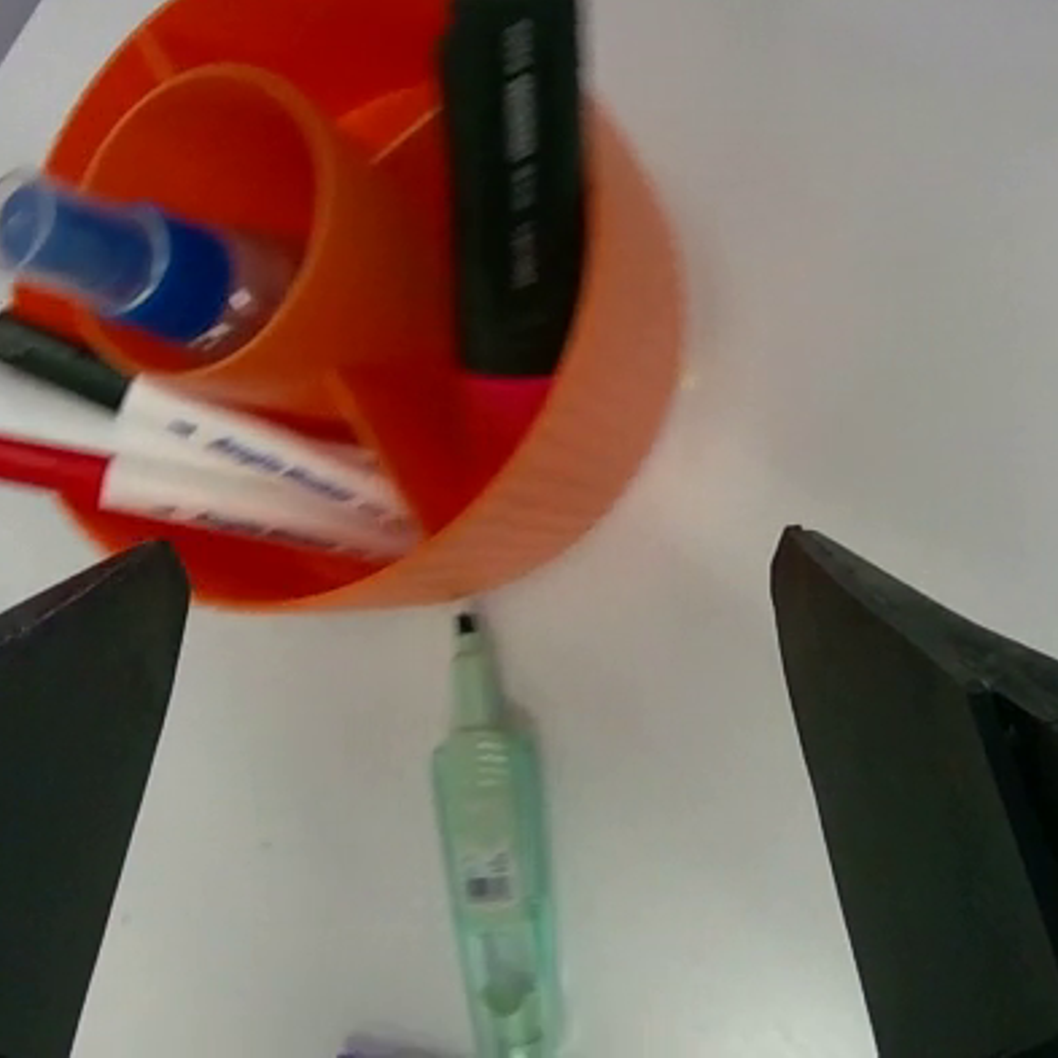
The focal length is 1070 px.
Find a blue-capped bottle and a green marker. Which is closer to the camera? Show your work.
Blue-capped bottle: pixel (176, 278), depth ≈ 18.7 cm
Green marker: pixel (483, 768), depth ≈ 27.2 cm
Depths: 18.7 < 27.2
Answer: blue-capped bottle
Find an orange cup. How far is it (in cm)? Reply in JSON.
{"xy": [297, 55], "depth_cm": 26.4}
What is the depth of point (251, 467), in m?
0.227
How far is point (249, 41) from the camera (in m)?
0.257
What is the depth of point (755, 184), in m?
0.280
